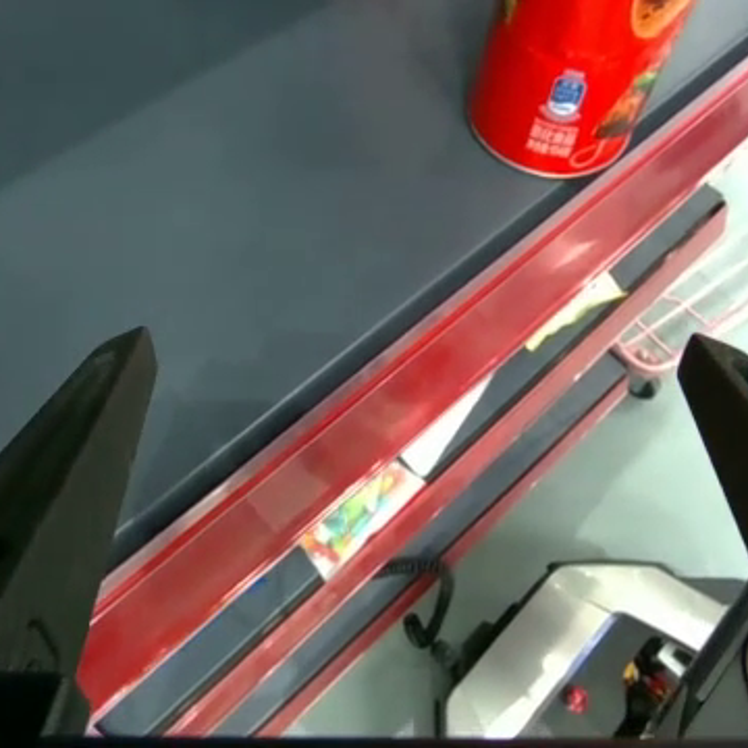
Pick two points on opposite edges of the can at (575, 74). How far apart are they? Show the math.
True size ≈ 6.2 cm
Endpoints: (486, 45), (648, 98)
Size in the image = √((648 - 486)² + (98 - 45)²) = 170 px
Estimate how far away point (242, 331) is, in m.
0.23
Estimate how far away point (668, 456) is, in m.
1.27
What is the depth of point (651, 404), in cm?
130.2
